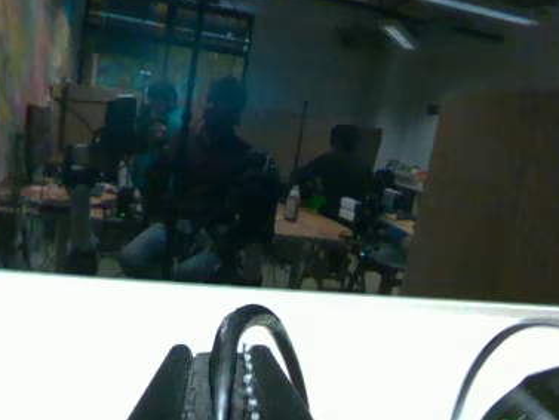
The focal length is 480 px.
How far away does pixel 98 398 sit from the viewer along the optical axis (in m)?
0.521

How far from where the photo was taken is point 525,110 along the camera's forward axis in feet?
3.176

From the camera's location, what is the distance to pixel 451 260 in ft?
2.992

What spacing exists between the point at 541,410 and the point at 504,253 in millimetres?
650

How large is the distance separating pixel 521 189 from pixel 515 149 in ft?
0.263

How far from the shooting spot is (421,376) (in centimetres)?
66.2

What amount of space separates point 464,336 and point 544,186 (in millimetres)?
375

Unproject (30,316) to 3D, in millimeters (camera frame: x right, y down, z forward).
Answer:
(-287, 123, 526)

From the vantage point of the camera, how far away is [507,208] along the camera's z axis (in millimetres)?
921

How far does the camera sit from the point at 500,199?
0.928m

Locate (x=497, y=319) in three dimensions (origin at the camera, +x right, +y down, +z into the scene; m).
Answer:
(0.311, 0.158, 0.735)

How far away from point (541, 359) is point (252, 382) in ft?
2.564

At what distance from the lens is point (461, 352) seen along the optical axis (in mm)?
694

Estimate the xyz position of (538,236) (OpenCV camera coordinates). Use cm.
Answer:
(44.9, 4.6, 89.6)

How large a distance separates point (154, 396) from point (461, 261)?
0.907 m

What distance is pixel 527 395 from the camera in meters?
0.305

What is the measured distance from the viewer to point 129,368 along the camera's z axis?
537 mm
